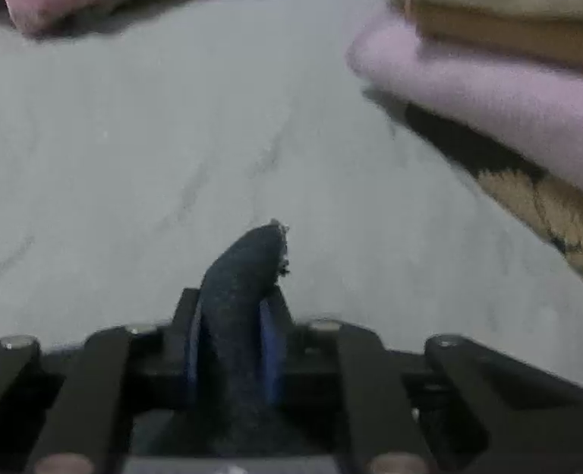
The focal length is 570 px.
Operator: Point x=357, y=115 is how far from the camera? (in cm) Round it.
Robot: approximately 28cm
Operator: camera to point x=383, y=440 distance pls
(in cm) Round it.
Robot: approximately 7cm
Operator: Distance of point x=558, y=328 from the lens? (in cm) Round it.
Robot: approximately 19cm
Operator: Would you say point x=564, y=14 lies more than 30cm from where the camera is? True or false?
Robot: false
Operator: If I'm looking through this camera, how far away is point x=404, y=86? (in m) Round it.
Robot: approximately 0.25m
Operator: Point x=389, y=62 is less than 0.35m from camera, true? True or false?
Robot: true
